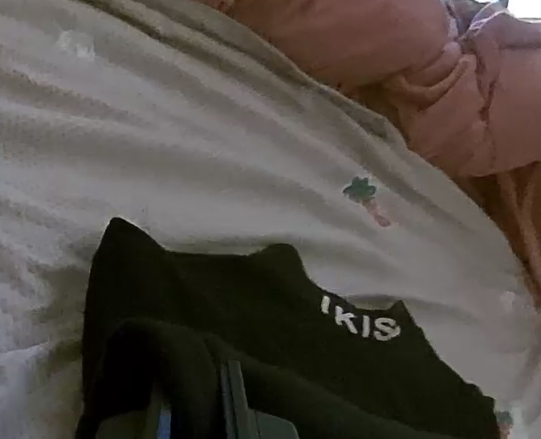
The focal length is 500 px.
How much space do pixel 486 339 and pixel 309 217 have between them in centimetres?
28.2

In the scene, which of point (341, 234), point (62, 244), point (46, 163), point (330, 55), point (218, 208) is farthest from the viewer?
point (330, 55)

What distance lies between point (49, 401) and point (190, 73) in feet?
1.059

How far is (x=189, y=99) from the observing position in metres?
0.413

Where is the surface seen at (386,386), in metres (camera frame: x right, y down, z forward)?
(0.087, 0.119, 0.340)

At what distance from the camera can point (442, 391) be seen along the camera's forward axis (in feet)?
1.277

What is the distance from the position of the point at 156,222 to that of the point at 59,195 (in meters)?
0.063

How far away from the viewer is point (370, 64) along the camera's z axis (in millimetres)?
554

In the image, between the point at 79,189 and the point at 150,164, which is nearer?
the point at 79,189

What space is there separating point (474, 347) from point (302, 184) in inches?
10.41

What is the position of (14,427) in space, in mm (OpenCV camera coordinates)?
(-99, 82, 163)

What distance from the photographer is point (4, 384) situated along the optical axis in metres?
0.170

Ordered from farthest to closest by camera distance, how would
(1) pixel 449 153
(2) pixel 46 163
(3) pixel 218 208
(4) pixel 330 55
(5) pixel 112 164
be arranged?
(1) pixel 449 153
(4) pixel 330 55
(3) pixel 218 208
(5) pixel 112 164
(2) pixel 46 163

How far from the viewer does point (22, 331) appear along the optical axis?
0.639 feet

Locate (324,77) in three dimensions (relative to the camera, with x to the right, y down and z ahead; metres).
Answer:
(0.065, -0.163, 0.553)

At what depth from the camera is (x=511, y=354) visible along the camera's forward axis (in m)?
0.555

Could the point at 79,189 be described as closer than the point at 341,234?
Yes

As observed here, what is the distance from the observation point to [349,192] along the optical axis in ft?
1.645

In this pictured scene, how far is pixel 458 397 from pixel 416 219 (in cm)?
23.1

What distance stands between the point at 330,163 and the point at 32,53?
0.979 feet

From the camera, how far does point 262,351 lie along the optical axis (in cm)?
27.6

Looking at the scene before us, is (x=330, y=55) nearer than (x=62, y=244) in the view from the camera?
No

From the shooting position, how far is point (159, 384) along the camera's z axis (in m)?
0.104
